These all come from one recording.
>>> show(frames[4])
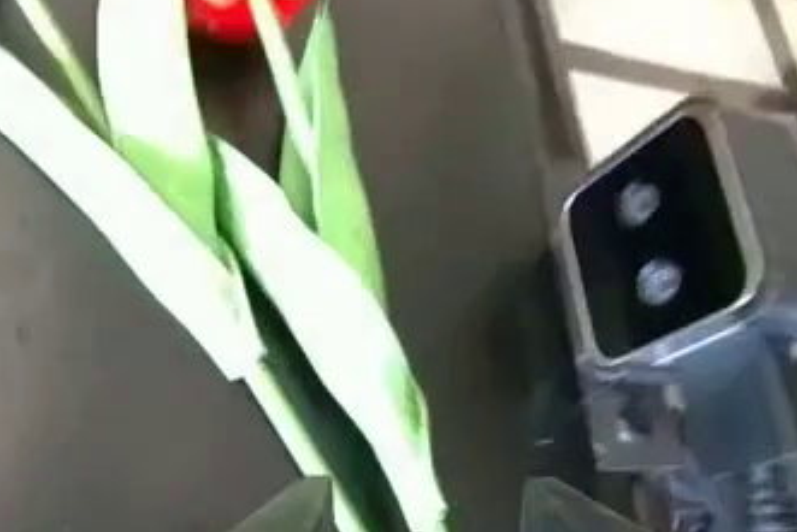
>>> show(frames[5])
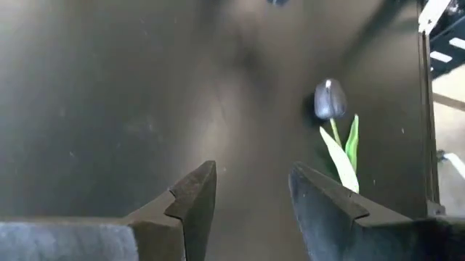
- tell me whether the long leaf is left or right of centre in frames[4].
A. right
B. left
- B
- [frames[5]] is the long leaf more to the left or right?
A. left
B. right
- B
